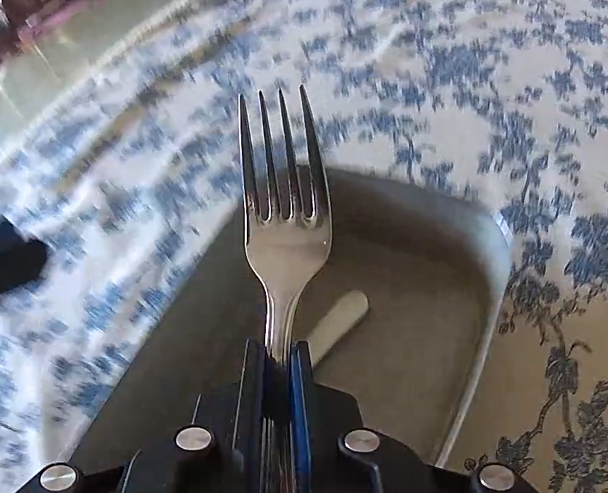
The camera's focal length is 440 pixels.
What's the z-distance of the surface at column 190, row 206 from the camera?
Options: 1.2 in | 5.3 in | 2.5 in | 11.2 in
11.2 in
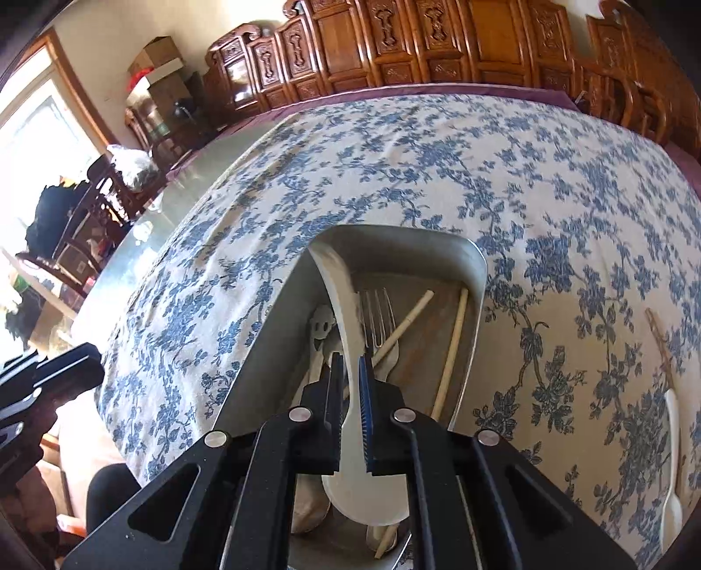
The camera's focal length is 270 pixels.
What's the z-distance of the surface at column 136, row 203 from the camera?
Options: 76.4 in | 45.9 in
45.9 in
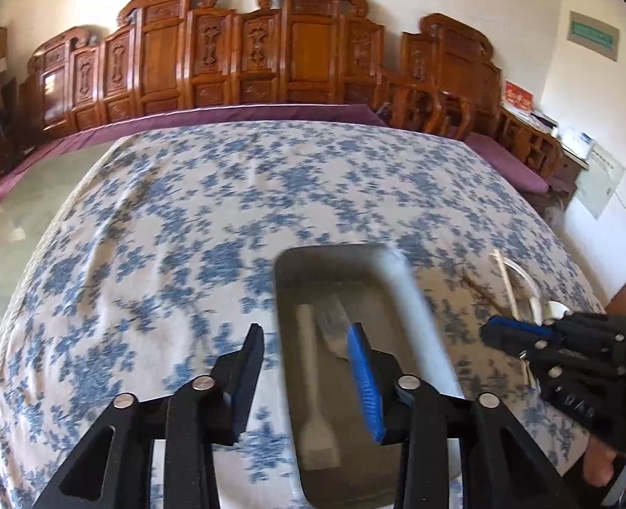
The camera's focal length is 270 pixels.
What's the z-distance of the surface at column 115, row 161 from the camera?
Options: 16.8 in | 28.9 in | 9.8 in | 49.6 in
16.8 in
